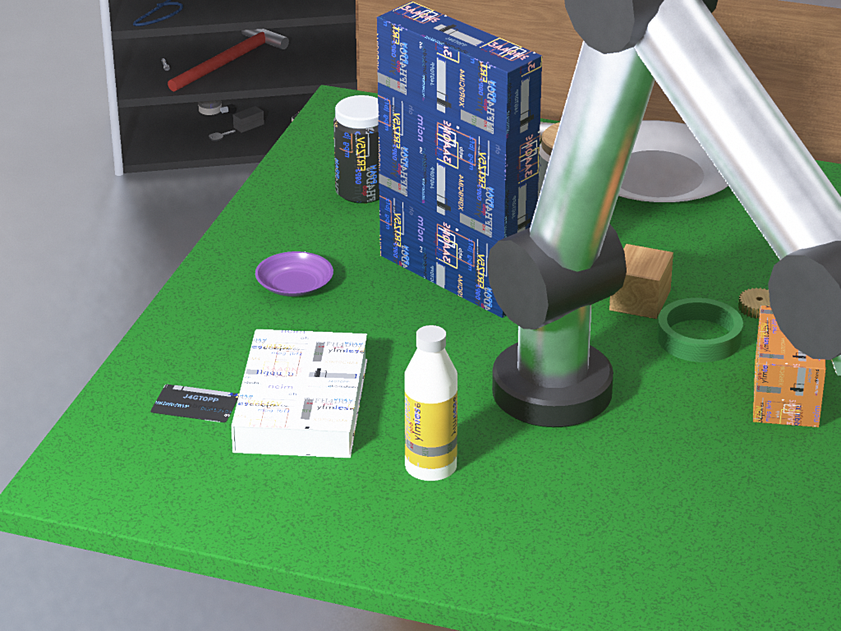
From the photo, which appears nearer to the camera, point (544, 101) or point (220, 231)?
point (220, 231)

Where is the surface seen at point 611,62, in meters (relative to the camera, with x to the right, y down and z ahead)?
(0.180, -0.239, 2.097)

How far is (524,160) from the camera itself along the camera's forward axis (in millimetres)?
2470

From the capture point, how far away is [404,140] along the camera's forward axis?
2553mm

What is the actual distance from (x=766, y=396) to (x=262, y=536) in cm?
56.1

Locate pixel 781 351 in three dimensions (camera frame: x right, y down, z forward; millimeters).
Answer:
(384, 38, 2367)

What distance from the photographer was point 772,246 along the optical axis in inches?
78.80

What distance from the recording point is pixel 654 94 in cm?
310.1

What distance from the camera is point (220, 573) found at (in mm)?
2215

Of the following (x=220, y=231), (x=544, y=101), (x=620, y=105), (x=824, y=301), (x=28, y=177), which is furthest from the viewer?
(x=28, y=177)

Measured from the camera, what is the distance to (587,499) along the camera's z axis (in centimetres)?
227.9

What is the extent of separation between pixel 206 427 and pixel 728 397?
22.33 inches

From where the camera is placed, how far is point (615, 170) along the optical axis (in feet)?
7.223

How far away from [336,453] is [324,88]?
831 mm

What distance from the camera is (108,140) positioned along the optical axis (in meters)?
4.725

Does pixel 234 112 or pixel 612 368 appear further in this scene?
pixel 234 112

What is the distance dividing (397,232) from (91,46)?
2618 mm
